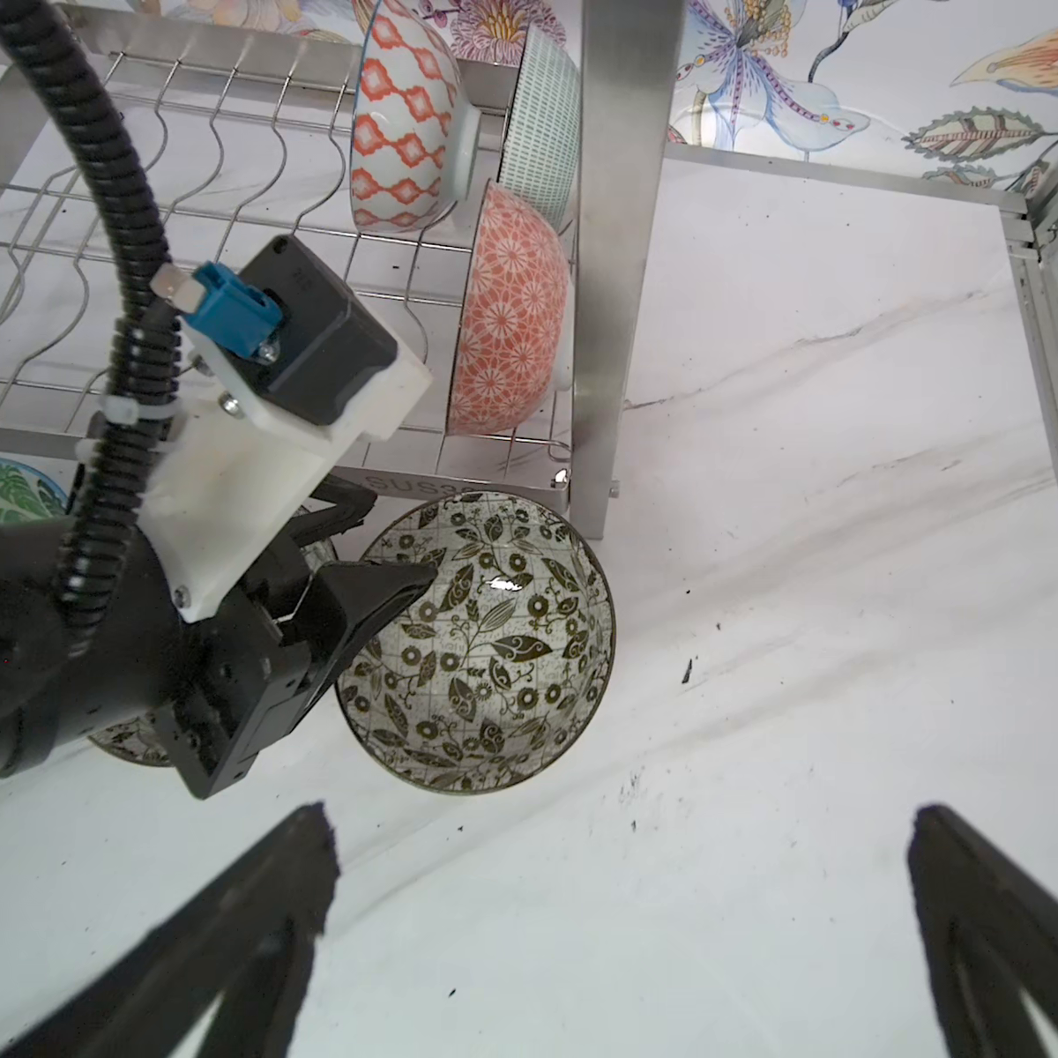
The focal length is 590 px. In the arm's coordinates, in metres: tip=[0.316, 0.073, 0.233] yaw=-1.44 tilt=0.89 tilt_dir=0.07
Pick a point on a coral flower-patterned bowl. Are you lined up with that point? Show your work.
Coral flower-patterned bowl: at (508, 311)
Where the gripper would land if it went straight down: (579, 801)
Gap right in the picture ~ -0.036 m
Gap up in the picture ~ 0.179 m
Picture right, in the arm's axes = (cos(yaw), sin(yaw)) = (cos(-1.44), sin(-1.44)) = (0.130, -0.991)
Picture up, in the arm's axes = (-sin(yaw), cos(yaw)) = (0.991, 0.130)
Move = gap right * picture right + gap up * picture up = -0.036 * (0.130, -0.991) + 0.179 * (0.991, 0.130) = (0.173, 0.059) m
Goal = tip + move = (0.316, 0.073) + (0.173, 0.059) = (0.489, 0.132) m
Distance to move = sqrt(0.173**2 + 0.059**2) = 0.183 m
Lined up (within 0.02 m)? 0.183 >= 0.02, so no
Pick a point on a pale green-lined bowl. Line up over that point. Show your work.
Pale green-lined bowl: at (549, 111)
Where the gripper would land if it went straight down: (579, 801)
Gap right in the picture ~ -0.024 m
Gap up in the picture ~ 0.304 m
Picture right, in the arm's axes = (cos(yaw), sin(yaw)) = (cos(-1.44), sin(-1.44)) = (0.130, -0.991)
Picture up, in the arm's axes = (-sin(yaw), cos(yaw)) = (0.991, 0.130)
Move = gap right * picture right + gap up * picture up = -0.024 * (0.130, -0.991) + 0.304 * (0.991, 0.130) = (0.298, 0.063) m
Goal = tip + move = (0.316, 0.073) + (0.298, 0.063) = (0.614, 0.136) m
Distance to move = sqrt(0.298**2 + 0.063**2) = 0.305 m
Lined up already (within 0.02 m)? 0.305 >= 0.02, so no
